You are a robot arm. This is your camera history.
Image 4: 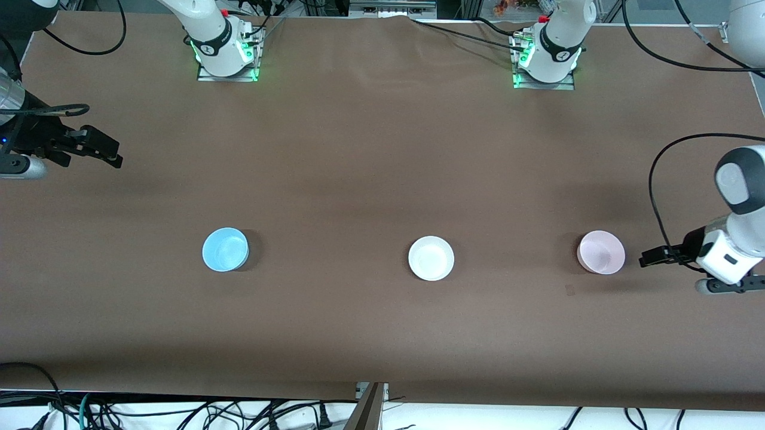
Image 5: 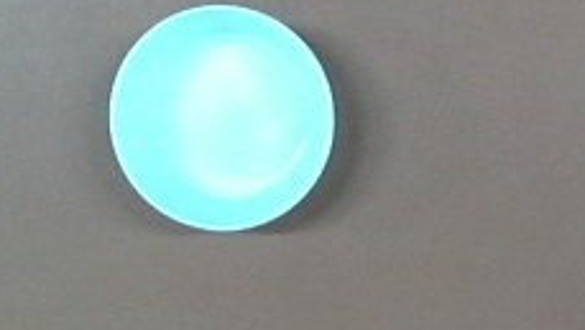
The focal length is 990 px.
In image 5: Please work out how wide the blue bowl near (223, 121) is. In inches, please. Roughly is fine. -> approximately 5 inches
